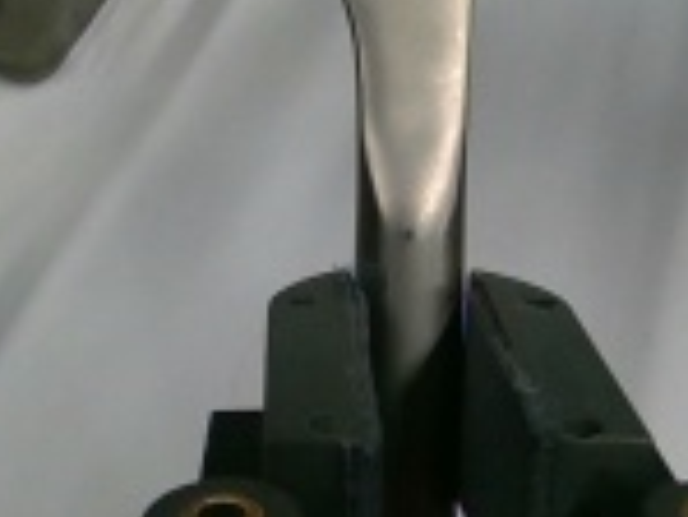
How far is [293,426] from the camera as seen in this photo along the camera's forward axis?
2.90 inches

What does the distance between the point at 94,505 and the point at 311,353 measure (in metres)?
0.115

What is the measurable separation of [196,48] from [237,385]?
0.332ft

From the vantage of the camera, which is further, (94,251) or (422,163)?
(94,251)

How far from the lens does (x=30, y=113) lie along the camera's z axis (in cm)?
24.3

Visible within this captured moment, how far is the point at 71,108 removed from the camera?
245 mm

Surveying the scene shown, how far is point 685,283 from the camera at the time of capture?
0.744 feet

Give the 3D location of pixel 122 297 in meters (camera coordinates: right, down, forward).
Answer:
(-0.047, 0.008, 0.212)

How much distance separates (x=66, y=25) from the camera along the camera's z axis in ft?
0.824

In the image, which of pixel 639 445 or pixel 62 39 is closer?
pixel 639 445

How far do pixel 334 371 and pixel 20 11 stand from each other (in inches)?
7.23

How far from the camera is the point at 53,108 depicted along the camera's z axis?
24.5 centimetres

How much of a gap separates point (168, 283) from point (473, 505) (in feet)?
0.446

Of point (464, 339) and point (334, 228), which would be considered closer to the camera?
point (464, 339)

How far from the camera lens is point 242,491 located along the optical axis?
0.068 m

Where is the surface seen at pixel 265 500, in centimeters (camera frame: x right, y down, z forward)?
(-0.5, 1.6, 6.7)

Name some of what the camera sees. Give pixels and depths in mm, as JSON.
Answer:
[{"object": "knife", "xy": [394, 20], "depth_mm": 101}]

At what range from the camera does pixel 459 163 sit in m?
0.100
